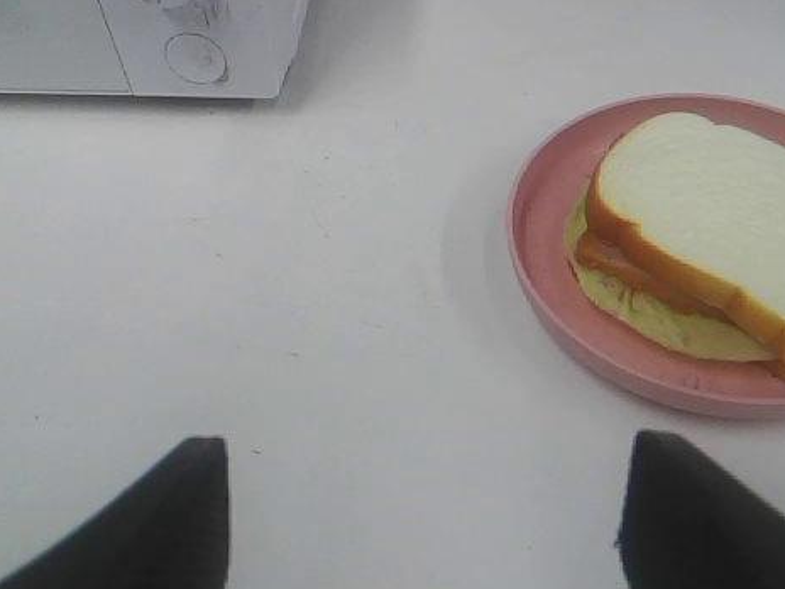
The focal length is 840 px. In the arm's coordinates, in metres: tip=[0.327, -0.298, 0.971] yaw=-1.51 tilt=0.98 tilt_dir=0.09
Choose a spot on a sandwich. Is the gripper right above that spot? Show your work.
Sandwich: at (738, 232)
Where the gripper would land: below the image
Offset right in the image ≈ 0.142 m
Offset up in the image ≈ 0.198 m
Image right, in the arm's axes = (cos(yaw), sin(yaw)) = (cos(-1.51), sin(-1.51)) = (0.061, -0.998)
Image up, in the arm's axes = (-sin(yaw), cos(yaw)) = (0.998, 0.061)
Move = offset right × image right + offset up × image up = 0.142 × (0.061, -0.998) + 0.198 × (0.998, 0.061) = (0.206, -0.130) m
New position = tip + move = (0.327, -0.298) + (0.206, -0.130) = (0.533, -0.428) m
Distance to move = √(0.206² + (-0.130)²) = 0.244 m
Lined up (within 0.02 m)? 0.244 ≥ 0.02, so no
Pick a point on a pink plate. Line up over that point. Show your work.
Pink plate: at (555, 266)
Where the gripper would land: below the image
Offset right in the image ≈ 0.065 m
Offset up in the image ≈ 0.212 m
Image right, in the arm's axes = (cos(yaw), sin(yaw)) = (cos(-1.51), sin(-1.51)) = (0.061, -0.998)
Image up, in the arm's axes = (-sin(yaw), cos(yaw)) = (0.998, 0.061)
Move = offset right × image right + offset up × image up = 0.065 × (0.061, -0.998) + 0.212 × (0.998, 0.061) = (0.216, -0.052) m
New position = tip + move = (0.327, -0.298) + (0.216, -0.052) = (0.543, -0.350) m
Distance to move = √(0.216² + (-0.052)²) = 0.222 m
Lined up before moving (within 0.02 m)? 0.222 ≥ 0.02, so no
